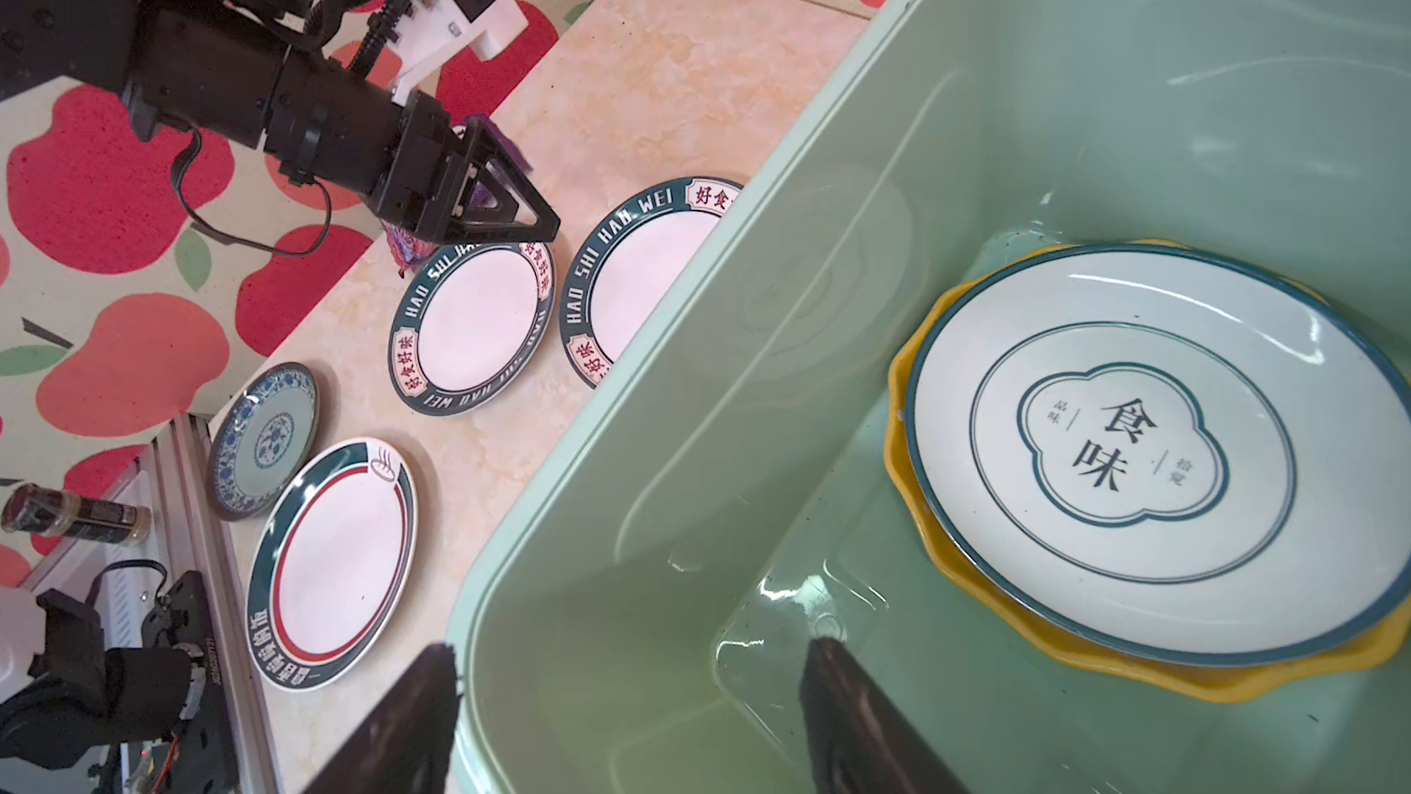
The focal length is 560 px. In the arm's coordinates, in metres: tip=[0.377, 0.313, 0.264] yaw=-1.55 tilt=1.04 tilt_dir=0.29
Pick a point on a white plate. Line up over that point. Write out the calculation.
White plate: at (1149, 444)
Where the gripper would land: (816, 682)
Error right in the image ≈ 0.165 m
Error up in the image ≈ 0.088 m
Image right, in the arm's axes = (cos(yaw), sin(yaw)) = (cos(-1.55), sin(-1.55)) = (0.021, -1.000)
Image up, in the arm's axes = (-sin(yaw), cos(yaw)) = (1.000, 0.021)
Move = error right × image right + error up × image up = 0.165 × (0.021, -1.000) + 0.088 × (1.000, 0.021) = (0.091, -0.163) m
Target = tip + move = (0.377, 0.313) + (0.091, -0.163) = (0.468, 0.150) m
Distance to move = √(0.091² + (-0.163)²) = 0.187 m
Lined up before the move (within 0.02 m)? 0.187 ≥ 0.02, so no
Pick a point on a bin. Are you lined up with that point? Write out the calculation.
Bin: at (684, 391)
Where the gripper would land: (816, 682)
Error right in the image ≈ -0.011 m
Error up in the image ≈ 0.086 m
Image right, in the arm's axes = (cos(yaw), sin(yaw)) = (cos(-1.55), sin(-1.55)) = (0.021, -1.000)
Image up, in the arm's axes = (-sin(yaw), cos(yaw)) = (1.000, 0.021)
Move = error right × image right + error up × image up = -0.011 × (0.021, -1.000) + 0.086 × (1.000, 0.021) = (0.086, 0.013) m
Target = tip + move = (0.377, 0.313) + (0.086, 0.013) = (0.463, 0.326) m
Distance to move = √(0.086² + 0.013²) = 0.087 m
Lined up (within 0.02 m)? 0.087 ≥ 0.02, so no
